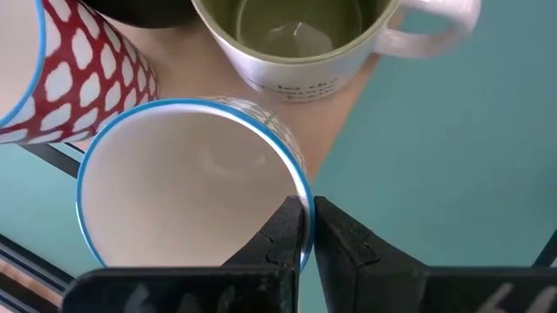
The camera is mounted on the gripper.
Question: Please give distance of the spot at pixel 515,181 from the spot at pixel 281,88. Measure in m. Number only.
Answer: 0.331

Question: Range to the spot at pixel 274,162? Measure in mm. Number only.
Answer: 145

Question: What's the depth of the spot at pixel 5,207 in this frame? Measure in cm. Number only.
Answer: 32.0

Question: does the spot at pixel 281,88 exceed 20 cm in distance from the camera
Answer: no

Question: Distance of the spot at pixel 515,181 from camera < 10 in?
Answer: no

